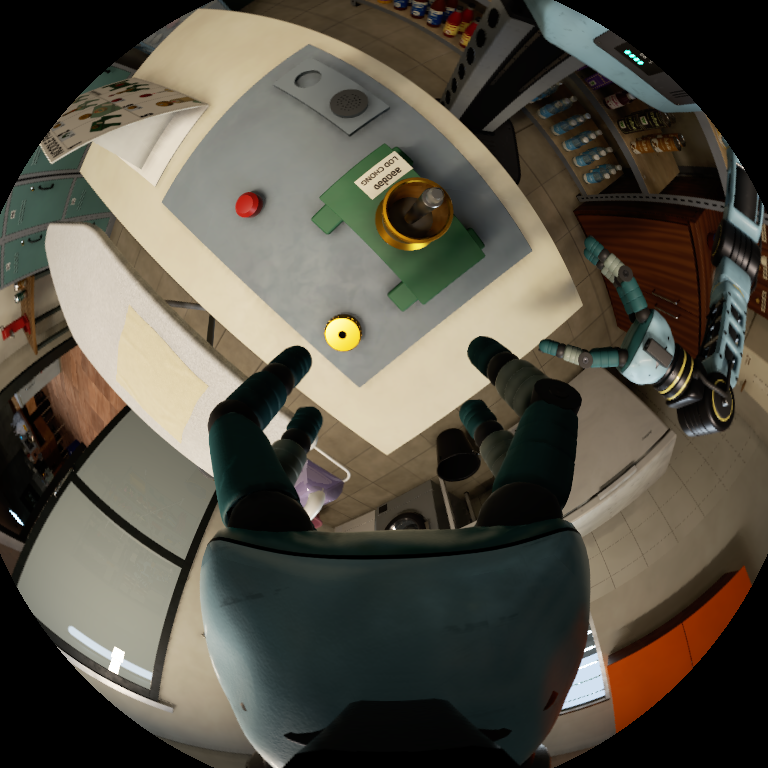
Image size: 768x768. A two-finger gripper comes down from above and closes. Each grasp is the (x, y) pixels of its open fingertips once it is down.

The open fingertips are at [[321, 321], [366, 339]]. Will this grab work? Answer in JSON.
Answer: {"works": true}

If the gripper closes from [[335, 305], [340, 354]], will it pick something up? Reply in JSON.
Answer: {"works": true}

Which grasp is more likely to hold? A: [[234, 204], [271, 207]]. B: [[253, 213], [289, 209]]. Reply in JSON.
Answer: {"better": "A", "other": "finger_hits_object"}

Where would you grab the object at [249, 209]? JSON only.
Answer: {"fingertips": [[246, 224], [258, 188]]}

